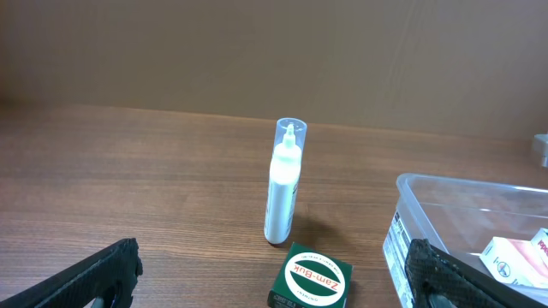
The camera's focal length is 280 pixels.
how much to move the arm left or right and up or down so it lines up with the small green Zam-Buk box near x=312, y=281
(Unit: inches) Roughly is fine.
1 in to the right; 6 in down

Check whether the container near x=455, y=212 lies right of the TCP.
yes

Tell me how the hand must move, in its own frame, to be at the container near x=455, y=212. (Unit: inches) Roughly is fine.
8 in to the right; 5 in down; 7 in forward

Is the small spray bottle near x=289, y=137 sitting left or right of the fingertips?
right

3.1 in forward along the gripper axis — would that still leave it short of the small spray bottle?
yes

